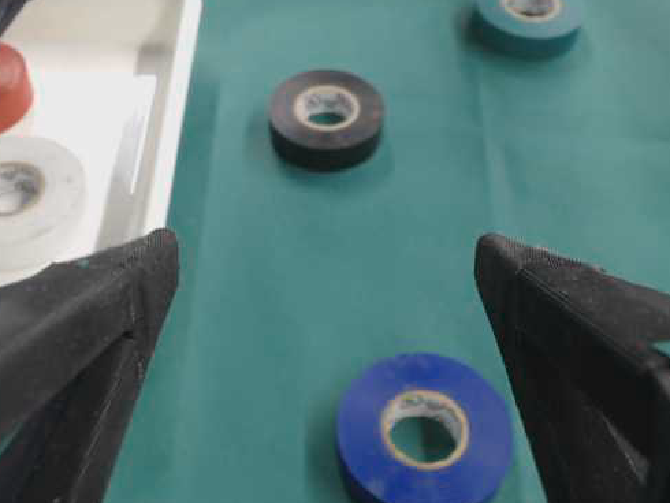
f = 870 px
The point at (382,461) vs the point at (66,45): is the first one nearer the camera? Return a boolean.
true
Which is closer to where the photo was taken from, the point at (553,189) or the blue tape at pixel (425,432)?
the blue tape at pixel (425,432)
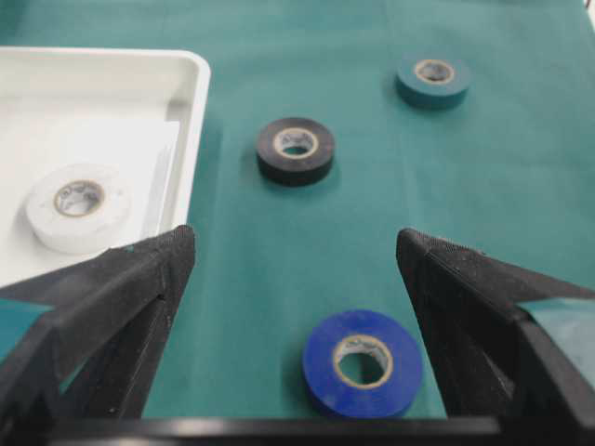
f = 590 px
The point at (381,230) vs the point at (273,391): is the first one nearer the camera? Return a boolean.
false
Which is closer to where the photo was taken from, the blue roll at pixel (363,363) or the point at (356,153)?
the blue roll at pixel (363,363)
